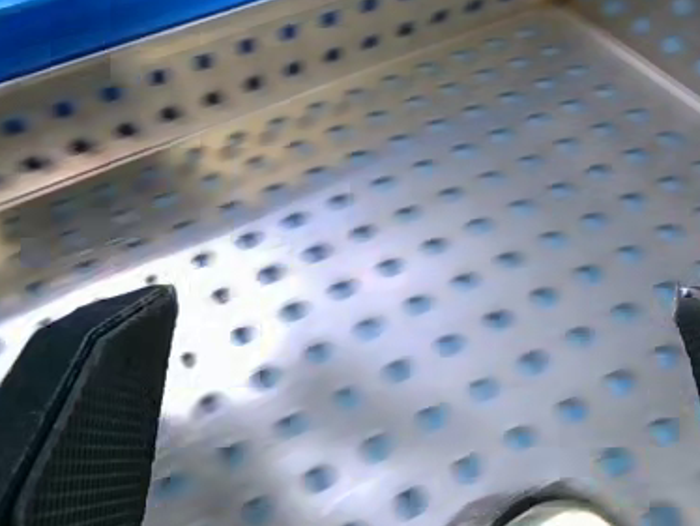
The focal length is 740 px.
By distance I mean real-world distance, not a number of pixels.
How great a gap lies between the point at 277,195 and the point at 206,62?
2.13 inches

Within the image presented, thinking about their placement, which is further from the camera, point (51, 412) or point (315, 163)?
point (315, 163)

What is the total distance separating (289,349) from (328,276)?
2.8cm

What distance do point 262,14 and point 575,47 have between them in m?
0.124

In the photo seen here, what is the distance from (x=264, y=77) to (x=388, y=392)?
0.427 feet

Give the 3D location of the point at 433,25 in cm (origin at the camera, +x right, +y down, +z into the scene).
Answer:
(3.3, -9.3, 28.7)

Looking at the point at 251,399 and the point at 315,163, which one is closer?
the point at 251,399

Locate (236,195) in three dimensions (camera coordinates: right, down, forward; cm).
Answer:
(-3.8, -2.2, 24.7)

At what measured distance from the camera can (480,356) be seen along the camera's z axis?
0.204 meters

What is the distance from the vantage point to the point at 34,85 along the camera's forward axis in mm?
232

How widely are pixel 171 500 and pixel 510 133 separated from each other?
16.5 centimetres

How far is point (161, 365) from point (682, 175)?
20.4cm

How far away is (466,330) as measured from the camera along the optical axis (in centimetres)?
21.0

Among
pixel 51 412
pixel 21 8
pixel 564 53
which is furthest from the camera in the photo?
pixel 564 53

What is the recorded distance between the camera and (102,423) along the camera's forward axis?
0.075 m

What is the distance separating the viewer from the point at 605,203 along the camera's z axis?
0.783ft

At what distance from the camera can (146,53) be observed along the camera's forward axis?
0.244 metres

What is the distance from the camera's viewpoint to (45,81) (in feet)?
0.765

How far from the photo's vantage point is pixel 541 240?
0.230 metres

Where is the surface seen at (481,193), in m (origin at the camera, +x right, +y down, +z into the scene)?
(0.043, -0.023, 0.244)

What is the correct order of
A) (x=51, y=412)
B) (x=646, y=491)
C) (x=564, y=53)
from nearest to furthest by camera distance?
(x=51, y=412) → (x=646, y=491) → (x=564, y=53)

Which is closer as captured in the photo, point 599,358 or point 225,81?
point 599,358

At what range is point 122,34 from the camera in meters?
0.242
